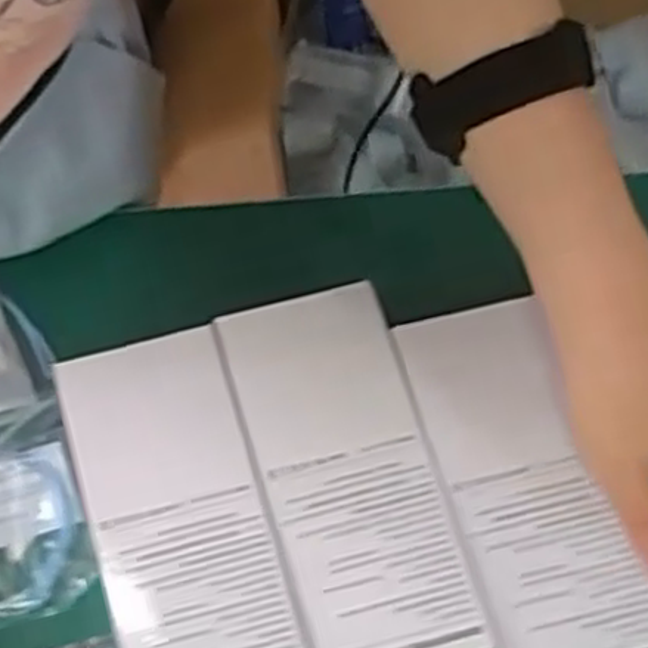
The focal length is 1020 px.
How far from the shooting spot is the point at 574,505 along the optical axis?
0.436 m

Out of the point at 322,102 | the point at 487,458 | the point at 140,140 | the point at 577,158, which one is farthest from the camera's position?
the point at 322,102

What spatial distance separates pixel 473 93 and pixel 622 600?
0.210 m

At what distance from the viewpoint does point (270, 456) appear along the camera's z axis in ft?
1.396

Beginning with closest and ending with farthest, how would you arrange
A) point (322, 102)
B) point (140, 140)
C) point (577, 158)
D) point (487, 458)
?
point (577, 158)
point (487, 458)
point (140, 140)
point (322, 102)

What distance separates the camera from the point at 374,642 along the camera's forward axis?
15.98 inches

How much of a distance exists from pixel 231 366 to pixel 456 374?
0.096 m

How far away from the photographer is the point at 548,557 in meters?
0.432

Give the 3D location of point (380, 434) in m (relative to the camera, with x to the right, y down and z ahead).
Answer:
(0.023, 0.047, 0.434)

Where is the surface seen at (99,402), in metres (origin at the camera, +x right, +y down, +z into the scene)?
(-0.095, 0.033, 0.424)

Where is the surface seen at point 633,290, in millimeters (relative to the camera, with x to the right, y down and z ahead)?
(112, -12, 394)

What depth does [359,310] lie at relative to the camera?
449mm

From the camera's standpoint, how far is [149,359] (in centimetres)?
43.3

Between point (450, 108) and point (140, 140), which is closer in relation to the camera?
point (450, 108)

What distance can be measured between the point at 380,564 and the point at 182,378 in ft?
0.368

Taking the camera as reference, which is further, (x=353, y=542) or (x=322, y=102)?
(x=322, y=102)

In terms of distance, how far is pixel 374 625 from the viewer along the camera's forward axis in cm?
40.6

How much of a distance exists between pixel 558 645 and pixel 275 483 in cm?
13.0

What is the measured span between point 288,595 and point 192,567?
0.040m

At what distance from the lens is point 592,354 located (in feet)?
1.297

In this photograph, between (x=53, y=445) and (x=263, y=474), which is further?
(x=53, y=445)

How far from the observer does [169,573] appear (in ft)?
1.324

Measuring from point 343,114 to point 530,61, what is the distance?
84.0 cm
